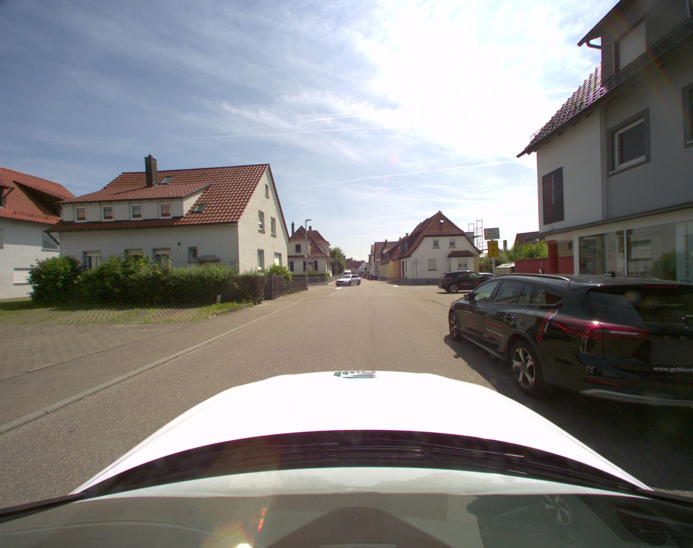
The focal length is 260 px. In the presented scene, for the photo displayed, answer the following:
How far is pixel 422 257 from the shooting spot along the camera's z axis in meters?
33.5

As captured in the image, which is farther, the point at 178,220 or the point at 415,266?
the point at 415,266

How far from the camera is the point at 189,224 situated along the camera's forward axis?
14.6m

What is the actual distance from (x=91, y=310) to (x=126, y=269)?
2.23m

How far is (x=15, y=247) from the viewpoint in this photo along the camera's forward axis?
20.0 m

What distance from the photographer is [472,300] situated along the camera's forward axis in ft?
16.7

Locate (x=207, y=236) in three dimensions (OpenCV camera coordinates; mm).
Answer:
(-8293, -2030, 14973)

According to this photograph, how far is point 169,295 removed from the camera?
12.3 m

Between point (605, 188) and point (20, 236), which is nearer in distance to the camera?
point (605, 188)

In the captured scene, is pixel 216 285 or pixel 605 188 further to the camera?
pixel 216 285

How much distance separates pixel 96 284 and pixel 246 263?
22.1 feet

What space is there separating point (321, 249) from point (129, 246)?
3226cm

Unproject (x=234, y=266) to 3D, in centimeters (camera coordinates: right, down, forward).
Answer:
(-584, -31, 1289)

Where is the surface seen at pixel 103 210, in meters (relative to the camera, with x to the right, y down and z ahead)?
(-14.84, -3.66, 15.55)

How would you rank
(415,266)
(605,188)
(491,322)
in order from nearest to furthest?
(491,322), (605,188), (415,266)

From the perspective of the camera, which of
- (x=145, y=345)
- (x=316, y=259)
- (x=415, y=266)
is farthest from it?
(x=316, y=259)

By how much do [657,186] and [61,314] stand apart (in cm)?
2088

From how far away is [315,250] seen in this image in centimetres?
4341

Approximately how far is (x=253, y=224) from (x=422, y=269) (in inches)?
898

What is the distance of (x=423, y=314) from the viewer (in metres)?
9.77

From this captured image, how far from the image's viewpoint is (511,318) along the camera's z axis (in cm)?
354

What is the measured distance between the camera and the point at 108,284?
12.1 m

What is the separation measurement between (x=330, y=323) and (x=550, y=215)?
9.99m
